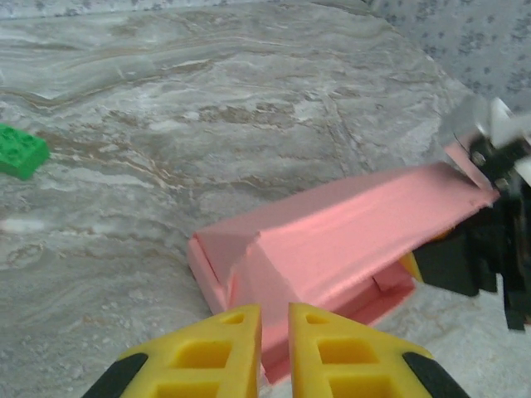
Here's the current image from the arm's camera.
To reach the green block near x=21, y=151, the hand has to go left.
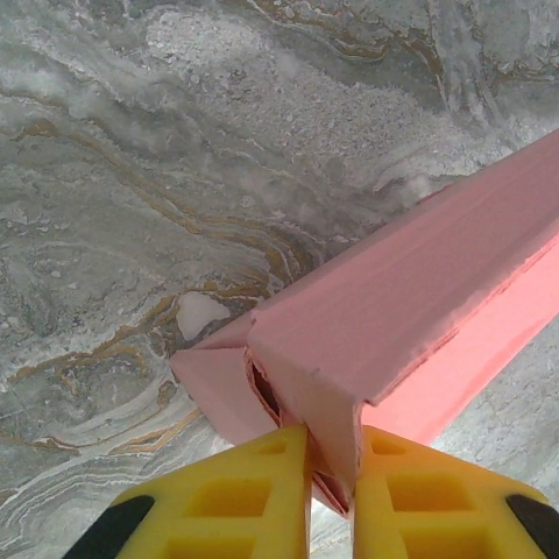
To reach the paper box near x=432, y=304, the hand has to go right.
